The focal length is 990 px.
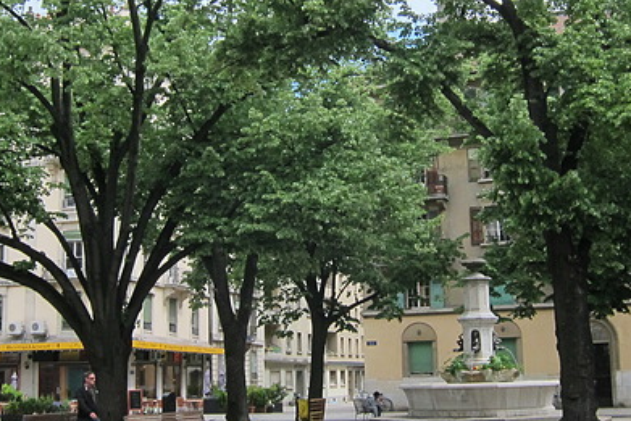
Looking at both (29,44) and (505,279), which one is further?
(505,279)

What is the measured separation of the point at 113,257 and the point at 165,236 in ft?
5.84

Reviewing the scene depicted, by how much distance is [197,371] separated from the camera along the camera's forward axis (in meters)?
63.9

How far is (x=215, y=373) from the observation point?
6519 cm

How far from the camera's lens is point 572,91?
51.3 ft

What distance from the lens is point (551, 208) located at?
15.5m

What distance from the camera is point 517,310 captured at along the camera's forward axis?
37.8 metres

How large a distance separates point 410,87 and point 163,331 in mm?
43972

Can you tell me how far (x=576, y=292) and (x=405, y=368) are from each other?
3425 centimetres

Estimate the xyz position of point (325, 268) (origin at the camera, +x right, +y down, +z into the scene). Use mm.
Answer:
(331, 1958, 33507)

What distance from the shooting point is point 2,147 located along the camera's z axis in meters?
22.9

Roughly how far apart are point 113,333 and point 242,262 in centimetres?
881

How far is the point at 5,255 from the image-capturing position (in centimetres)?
5398

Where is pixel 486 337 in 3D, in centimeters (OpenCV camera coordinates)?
(523, 390, 3030)

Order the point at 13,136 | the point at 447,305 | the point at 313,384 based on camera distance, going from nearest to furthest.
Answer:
the point at 13,136, the point at 313,384, the point at 447,305

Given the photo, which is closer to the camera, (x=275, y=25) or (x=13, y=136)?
(x=275, y=25)

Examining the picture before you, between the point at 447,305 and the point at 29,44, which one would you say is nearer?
the point at 29,44

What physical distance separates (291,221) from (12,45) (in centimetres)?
689

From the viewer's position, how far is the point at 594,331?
46.6 m

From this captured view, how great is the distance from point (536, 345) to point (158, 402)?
18.2m

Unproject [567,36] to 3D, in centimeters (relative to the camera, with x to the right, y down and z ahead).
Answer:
(402, -278, 1579)

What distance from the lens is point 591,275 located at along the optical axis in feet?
104

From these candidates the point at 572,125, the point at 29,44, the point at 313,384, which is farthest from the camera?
the point at 313,384
